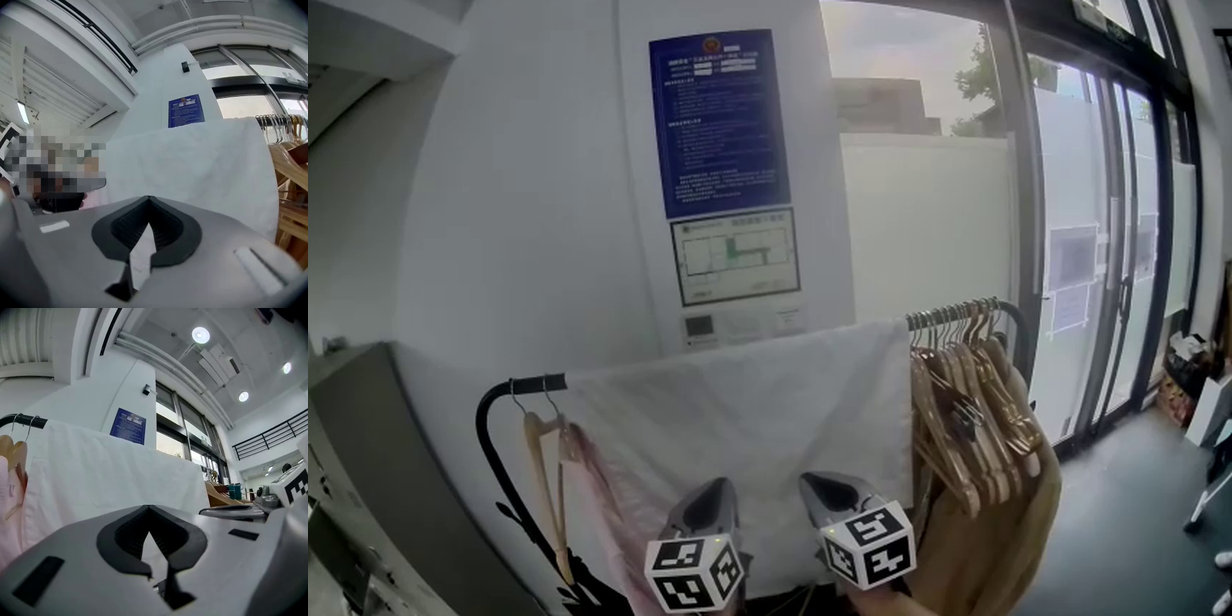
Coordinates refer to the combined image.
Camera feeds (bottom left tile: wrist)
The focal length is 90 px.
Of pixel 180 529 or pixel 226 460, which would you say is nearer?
pixel 180 529

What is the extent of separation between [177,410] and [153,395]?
4.052 ft

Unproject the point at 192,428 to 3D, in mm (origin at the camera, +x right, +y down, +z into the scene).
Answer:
(1158, -1004, 2518)

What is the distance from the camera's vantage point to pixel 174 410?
223.2 cm

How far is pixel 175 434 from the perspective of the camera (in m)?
1.68

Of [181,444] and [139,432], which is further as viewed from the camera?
[181,444]

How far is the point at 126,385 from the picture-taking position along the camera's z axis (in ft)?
3.04

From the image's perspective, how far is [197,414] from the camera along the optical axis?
3.46 meters

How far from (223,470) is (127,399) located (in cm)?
388.2

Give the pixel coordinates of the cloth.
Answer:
(105, 469)

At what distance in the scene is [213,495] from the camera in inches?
12.26

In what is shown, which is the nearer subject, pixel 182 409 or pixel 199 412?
pixel 182 409

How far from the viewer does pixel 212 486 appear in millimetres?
332

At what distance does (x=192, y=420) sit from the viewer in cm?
286.1

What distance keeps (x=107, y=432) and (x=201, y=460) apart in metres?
2.14

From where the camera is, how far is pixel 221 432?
376.1 centimetres

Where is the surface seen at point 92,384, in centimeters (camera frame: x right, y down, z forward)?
(-64.8, -84.3, 67.3)

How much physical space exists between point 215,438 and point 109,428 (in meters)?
4.44
